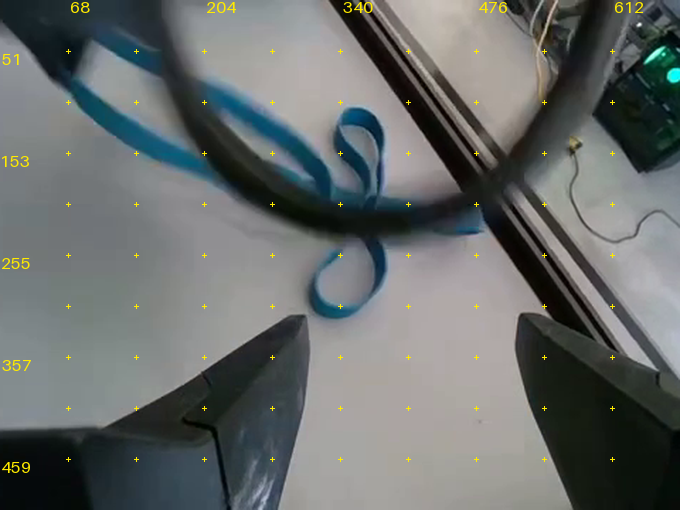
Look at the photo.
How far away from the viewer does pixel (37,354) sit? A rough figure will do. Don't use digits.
Twenty centimetres.

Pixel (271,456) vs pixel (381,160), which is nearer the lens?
Pixel (271,456).

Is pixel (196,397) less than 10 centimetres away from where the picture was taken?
Yes.

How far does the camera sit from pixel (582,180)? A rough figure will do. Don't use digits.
Two hundred three centimetres.

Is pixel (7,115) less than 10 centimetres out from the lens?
No.

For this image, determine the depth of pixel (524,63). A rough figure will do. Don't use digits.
Two hundred thirty-five centimetres.

